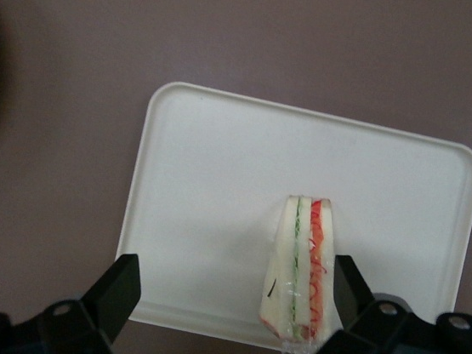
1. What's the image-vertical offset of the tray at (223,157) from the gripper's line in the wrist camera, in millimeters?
up: 14
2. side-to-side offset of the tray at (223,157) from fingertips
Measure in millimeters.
left: 33
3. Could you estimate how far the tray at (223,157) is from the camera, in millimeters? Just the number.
370
